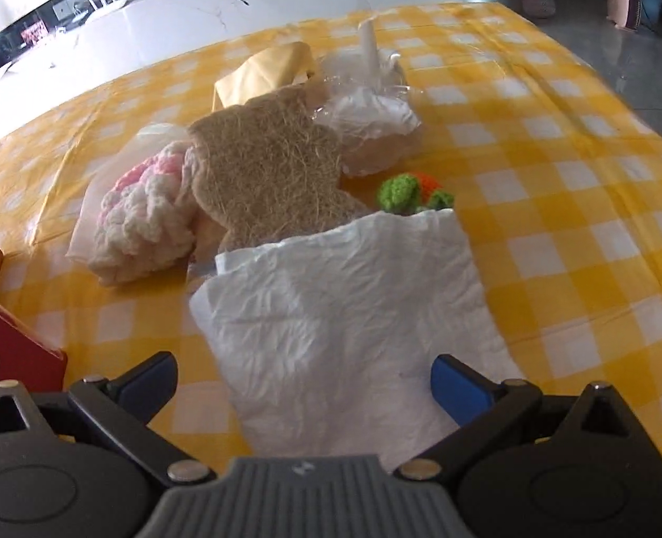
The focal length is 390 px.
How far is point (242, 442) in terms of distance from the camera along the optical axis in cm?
16.5

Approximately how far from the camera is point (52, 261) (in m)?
0.25

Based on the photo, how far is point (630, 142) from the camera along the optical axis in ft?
0.79

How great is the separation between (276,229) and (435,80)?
0.23 meters

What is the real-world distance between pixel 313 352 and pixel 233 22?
1.61 meters

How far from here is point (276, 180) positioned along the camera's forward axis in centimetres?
17.6

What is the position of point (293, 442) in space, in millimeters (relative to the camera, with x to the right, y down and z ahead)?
(-11, 55, 117)

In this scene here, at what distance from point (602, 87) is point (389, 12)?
0.877ft

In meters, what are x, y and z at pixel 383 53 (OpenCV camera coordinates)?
(0.036, -0.140, 0.230)

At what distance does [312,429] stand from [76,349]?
0.17 meters

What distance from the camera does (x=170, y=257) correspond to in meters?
0.21

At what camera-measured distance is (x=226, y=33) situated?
135.1 cm

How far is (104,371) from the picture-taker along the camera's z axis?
0.632 ft

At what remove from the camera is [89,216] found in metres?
0.24

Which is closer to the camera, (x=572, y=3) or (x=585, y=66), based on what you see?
(x=585, y=66)

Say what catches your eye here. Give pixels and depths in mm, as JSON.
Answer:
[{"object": "yellow-checked table", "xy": [601, 224], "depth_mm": 203}, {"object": "folded yellow cloth", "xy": [270, 71], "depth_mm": 219}, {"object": "crumpled white cloth", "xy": [349, 308], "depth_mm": 126}]

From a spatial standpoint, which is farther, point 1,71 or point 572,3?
point 572,3

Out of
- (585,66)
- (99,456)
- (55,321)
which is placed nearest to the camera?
(99,456)
